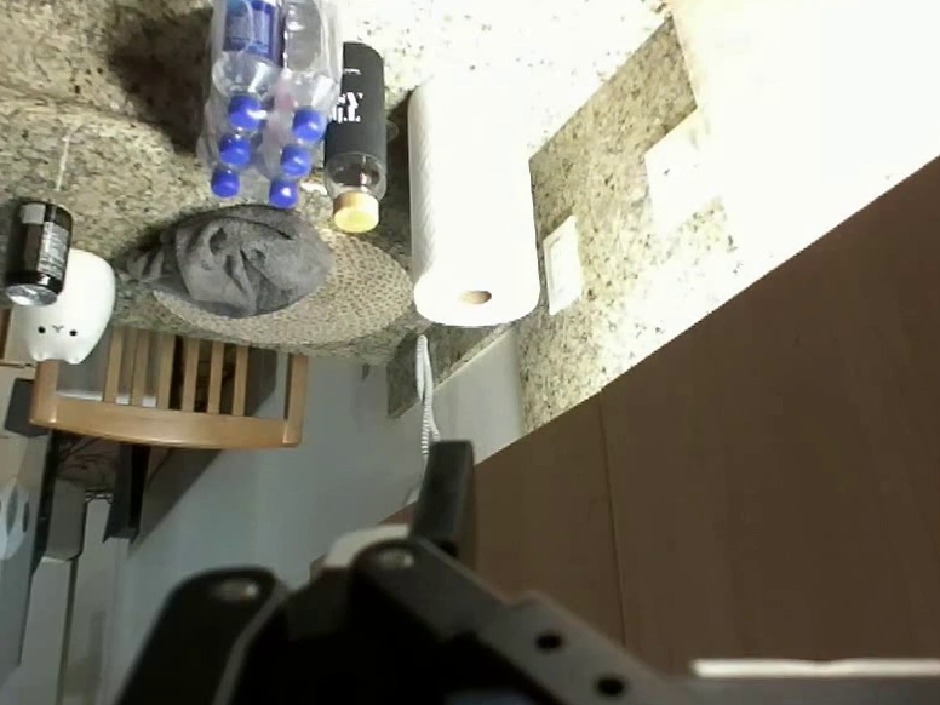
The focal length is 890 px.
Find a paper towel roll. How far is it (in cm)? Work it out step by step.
Location: (471, 205)
Opposite edges: (471, 75), (475, 327)
Apparent size = √((475 − 471)² + (327 − 75)²) = 252 px
Real size ≈ 32.2 cm
Distance from the camera = focal length × real size / apparent size = 890 × 32.2 / 252 = 113.7 cm
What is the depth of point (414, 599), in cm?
10.7
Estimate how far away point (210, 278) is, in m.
1.189
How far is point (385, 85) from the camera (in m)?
1.091
